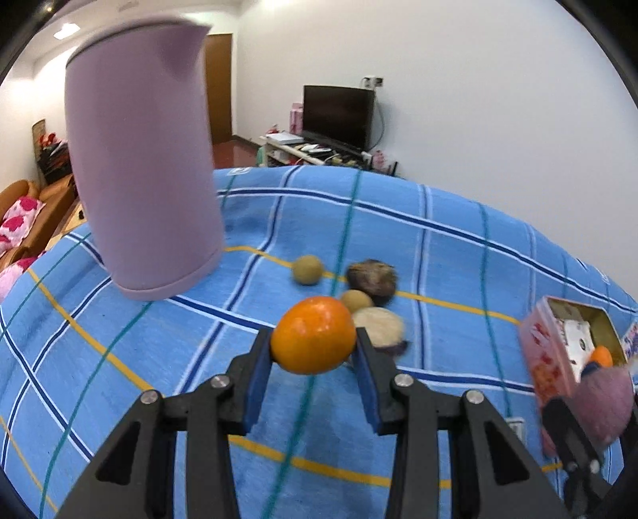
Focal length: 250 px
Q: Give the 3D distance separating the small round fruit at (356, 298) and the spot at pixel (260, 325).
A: 0.073 m
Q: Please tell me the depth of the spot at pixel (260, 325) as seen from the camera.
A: 0.175 m
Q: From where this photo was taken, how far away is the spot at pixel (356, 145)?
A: 1.501 m
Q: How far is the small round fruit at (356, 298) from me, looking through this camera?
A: 0.177 m
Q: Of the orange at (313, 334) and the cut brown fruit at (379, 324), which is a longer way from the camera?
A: the cut brown fruit
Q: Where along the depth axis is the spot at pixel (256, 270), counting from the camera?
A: 0.215 m
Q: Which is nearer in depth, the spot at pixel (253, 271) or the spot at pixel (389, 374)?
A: the spot at pixel (389, 374)
